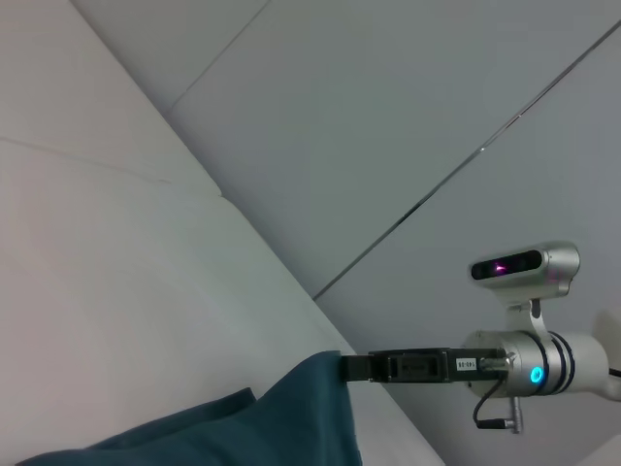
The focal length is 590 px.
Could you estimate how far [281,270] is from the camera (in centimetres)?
84.0

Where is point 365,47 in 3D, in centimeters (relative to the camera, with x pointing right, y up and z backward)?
(8.9, 27.8, -86.8)

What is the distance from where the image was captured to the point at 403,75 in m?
0.848

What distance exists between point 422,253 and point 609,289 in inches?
9.36

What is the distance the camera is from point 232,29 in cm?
94.2

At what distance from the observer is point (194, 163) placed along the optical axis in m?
0.901

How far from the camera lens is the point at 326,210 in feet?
2.901

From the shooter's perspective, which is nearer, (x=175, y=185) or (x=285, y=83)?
(x=175, y=185)

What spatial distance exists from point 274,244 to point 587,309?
1.450ft

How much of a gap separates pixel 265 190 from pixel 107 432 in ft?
1.998

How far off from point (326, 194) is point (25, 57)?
42.9cm

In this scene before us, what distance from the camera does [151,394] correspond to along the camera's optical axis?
39.6 centimetres

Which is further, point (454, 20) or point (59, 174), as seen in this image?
point (454, 20)

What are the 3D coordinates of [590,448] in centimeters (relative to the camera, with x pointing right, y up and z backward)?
(36.1, -26.6, -75.2)

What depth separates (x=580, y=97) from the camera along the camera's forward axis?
0.766 meters

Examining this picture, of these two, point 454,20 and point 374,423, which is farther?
point 454,20

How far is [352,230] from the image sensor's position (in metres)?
0.870

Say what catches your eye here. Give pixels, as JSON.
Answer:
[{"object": "small white label", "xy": [466, 365]}]
